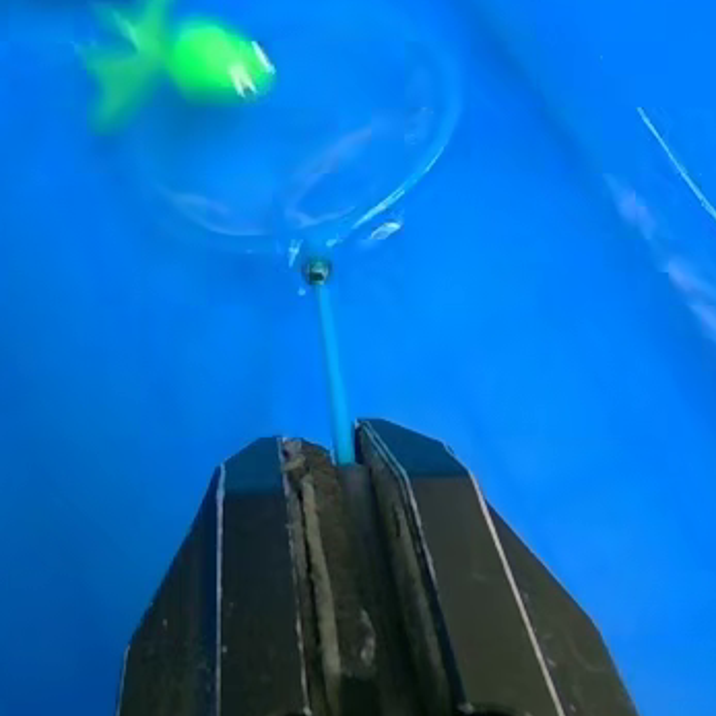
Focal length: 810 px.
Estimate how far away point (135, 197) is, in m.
0.163
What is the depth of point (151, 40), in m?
0.175
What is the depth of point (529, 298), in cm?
16.2
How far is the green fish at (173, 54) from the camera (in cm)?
17.4
